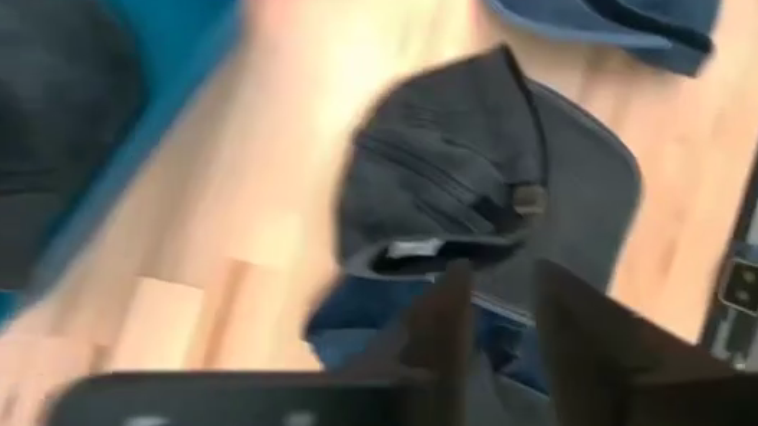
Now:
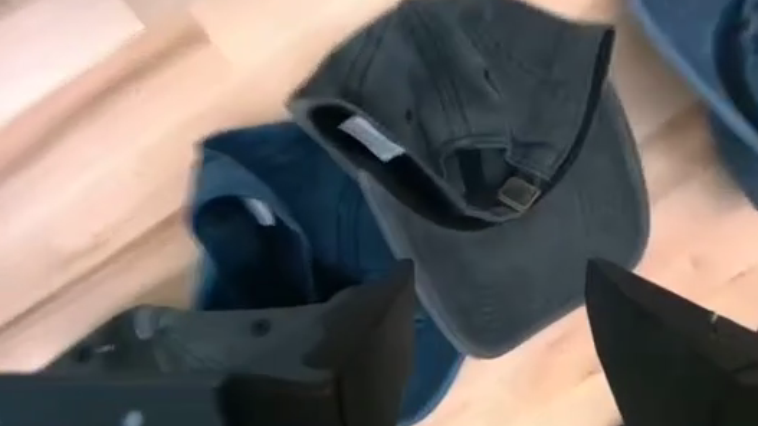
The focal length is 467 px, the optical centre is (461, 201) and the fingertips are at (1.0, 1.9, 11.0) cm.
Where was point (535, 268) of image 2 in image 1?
[578, 238]
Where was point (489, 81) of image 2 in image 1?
[452, 143]
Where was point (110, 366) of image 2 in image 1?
out of view
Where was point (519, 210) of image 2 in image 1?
[539, 211]
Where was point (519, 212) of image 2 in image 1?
[540, 212]
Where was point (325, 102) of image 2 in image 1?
[375, 253]
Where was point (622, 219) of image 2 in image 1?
[610, 163]
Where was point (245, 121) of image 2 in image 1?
[317, 291]
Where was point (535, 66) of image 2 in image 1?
[473, 105]
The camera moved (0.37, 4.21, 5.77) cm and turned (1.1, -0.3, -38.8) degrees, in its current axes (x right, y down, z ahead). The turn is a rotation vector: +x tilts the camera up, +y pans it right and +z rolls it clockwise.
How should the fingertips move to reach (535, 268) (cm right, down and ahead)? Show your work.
Match in image 1: (578, 238)
Lens distortion: small
With the camera's turn undone = (578, 238) rotated by (-1.1, 0.3, 38.8) degrees = (529, 313)
Disparity in y = 313 - 268 = 45 px
Pixels from centre = 313 - 201 = 112 px
Depth = (focal length * move down - pixels from centre * move ahead) / disparity = (467 * 4.21 - 112 * 5.77) / 45 = (1966.07 - 646.24) / 45 = 1319.83 / 45 = 29.3 cm
Right of the camera = (x - centre x) * depth / focal length = (535 - 461) * 29.3 / 467 = 4.6 cm
Down from the camera = (y - centre y) * depth / focal length = (268 - 201) * 29.3 / 467 = 4.2 cm
Offset = (right, down, depth) - fingertips = (4.6, 4.2, 29.3) - (1.0, 1.9, 11.0) = (3.6, 2.3, 18.3) cm
Between the fingers? no
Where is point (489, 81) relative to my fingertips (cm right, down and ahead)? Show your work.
Match in image 1: (452, 143)
Lens distortion: small
With the camera's turn undone = (452, 143) rotated by (-1.1, 0.3, 38.8) degrees = (490, 159)
Disparity in y = 159 - 81 = 78 px
Pixels from centre = 159 - 201 = -42 px
Depth = (focal length * move down - pixels from centre * move ahead) / disparity = (467 * 4.21 - (-42) * 5.77) / 78 = (1966.07 - (-242.34)) / 78 = 2208.41 / 78 = 28.3 cm
Right of the camera = (x - centre x) * depth / focal length = (489 - 461) * 28.3 / 467 = 1.7 cm
Down from the camera = (y - centre y) * depth / focal length = (81 - 201) * 28.3 / 467 = -7.3 cm
Offset = (right, down, depth) - fingertips = (1.7, -7.3, 28.3) - (1.0, 1.9, 11.0) = (0.7, -9.2, 17.3) cm
Between the fingers? no
